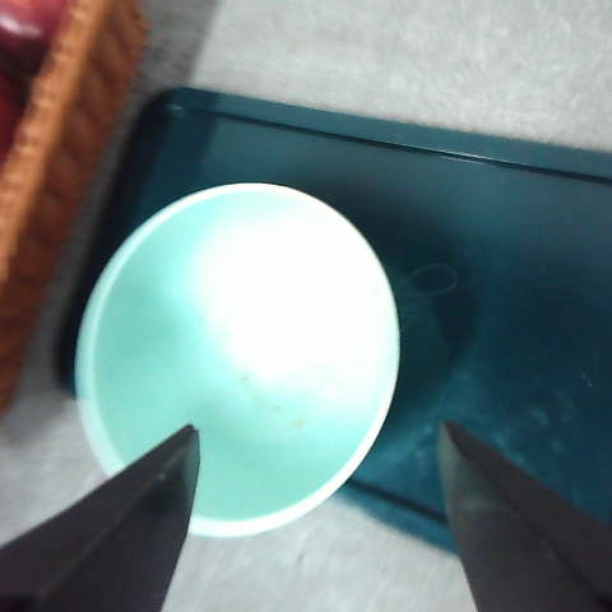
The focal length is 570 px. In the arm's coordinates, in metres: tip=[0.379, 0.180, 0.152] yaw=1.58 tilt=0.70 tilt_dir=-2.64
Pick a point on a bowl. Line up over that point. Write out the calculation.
Bowl: at (239, 319)
Going straight down, the gripper lands at: (424, 443)
Offset right in the picture ≈ -0.080 m
Offset up in the picture ≈ 0.054 m
Picture right, in the arm's axes = (cos(yaw), sin(yaw)) = (cos(1.58), sin(1.58)) = (-0.009, 1.000)
Picture up, in the arm's axes = (-sin(yaw), cos(yaw)) = (-1.000, -0.009)
Move = offset right * picture right + offset up * picture up = -0.080 * (-0.009, 1.000) + 0.054 * (-1.000, -0.009) = (-0.053, -0.080) m
Target = tip + move = (0.379, 0.180) + (-0.053, -0.080) = (0.326, 0.100) m
Distance to move = sqrt((-0.053)^2 + (-0.080)^2) = 0.096 m
Lined up to begin with (within 0.02 m)? 0.096 >= 0.02, so no
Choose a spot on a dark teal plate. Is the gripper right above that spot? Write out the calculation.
Dark teal plate: at (551, 270)
Going straight down, the gripper lands at: (424, 443)
Offset right in the picture ≈ 0.052 m
Offset up in the picture ≈ 0.067 m
Picture right, in the arm's axes = (cos(yaw), sin(yaw)) = (cos(1.58), sin(1.58)) = (-0.009, 1.000)
Picture up, in the arm's axes = (-sin(yaw), cos(yaw)) = (-1.000, -0.009)
Move = offset right * picture right + offset up * picture up = 0.052 * (-0.009, 1.000) + 0.067 * (-1.000, -0.009) = (-0.067, 0.051) m
Target = tip + move = (0.379, 0.180) + (-0.067, 0.051) = (0.312, 0.231) m
Distance to move = sqrt((-0.067)^2 + 0.051^2) = 0.084 m
Lined up (within 0.02 m)? 0.084 >= 0.02, so no
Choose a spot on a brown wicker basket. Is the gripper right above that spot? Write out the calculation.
Brown wicker basket: at (1, 226)
Going straight down, the gripper lands at: (424, 443)
Offset right in the picture ≈ -0.159 m
Offset up in the picture ≈ 0.086 m
Picture right, in the arm's axes = (cos(yaw), sin(yaw)) = (cos(1.58), sin(1.58)) = (-0.009, 1.000)
Picture up, in the arm's axes = (-sin(yaw), cos(yaw)) = (-1.000, -0.009)
Move = offset right * picture right + offset up * picture up = -0.159 * (-0.009, 1.000) + 0.086 * (-1.000, -0.009) = (-0.085, -0.160) m
Target = tip + move = (0.379, 0.180) + (-0.085, -0.160) = (0.294, 0.020) m
Distance to move = sqrt((-0.085)^2 + (-0.160)^2) = 0.181 m
Lined up (within 0.02 m)? 0.181 >= 0.02, so no
